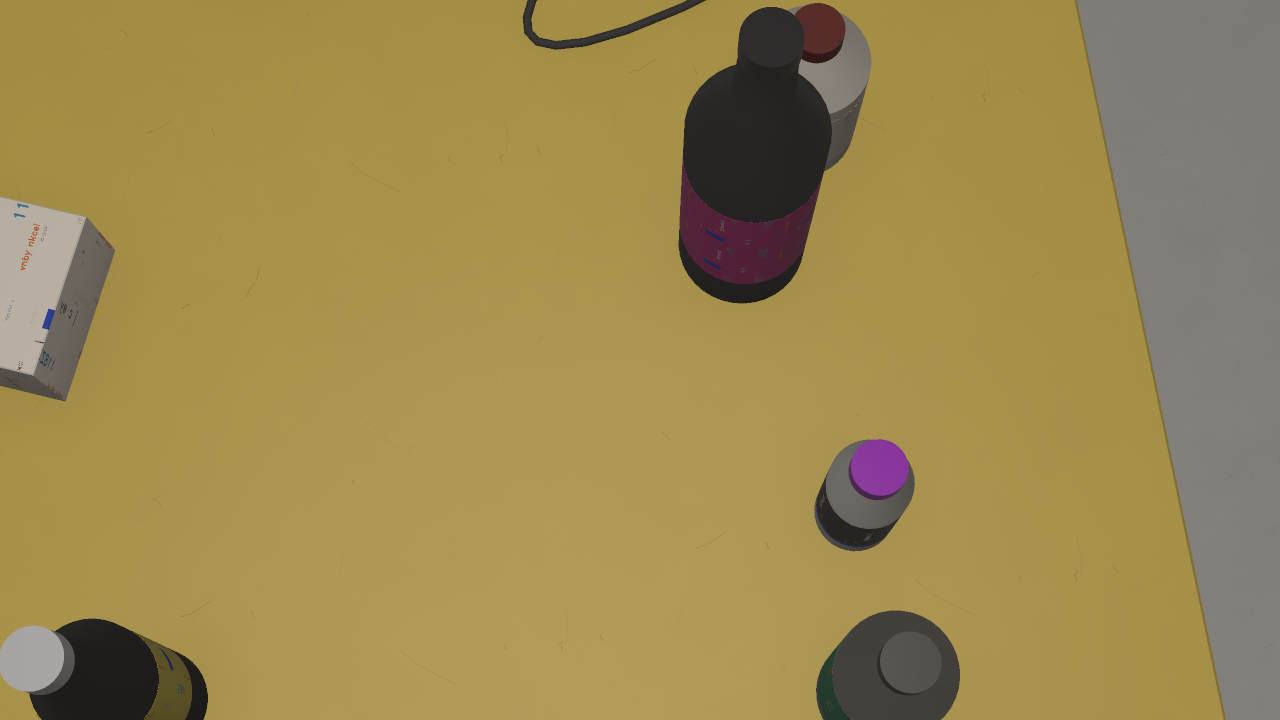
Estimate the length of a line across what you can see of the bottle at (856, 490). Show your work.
Actual span ≈ 4.6 cm
Opposite edges: (826, 475), (902, 513)
Span in the image = √((902 - 826)² + (513 - 475)²) = 85 px
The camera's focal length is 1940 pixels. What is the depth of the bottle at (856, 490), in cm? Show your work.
Distance = focal length × actual span / span in the image = 1940 × 4.6 / 85 = 105.0 cm
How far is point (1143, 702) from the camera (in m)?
1.107
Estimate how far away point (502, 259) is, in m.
1.176
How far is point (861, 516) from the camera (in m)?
1.039
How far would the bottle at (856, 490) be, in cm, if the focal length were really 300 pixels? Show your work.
Distance = focal length × actual span / span in the image = 300 × 4.6 / 85 = 16.2 cm
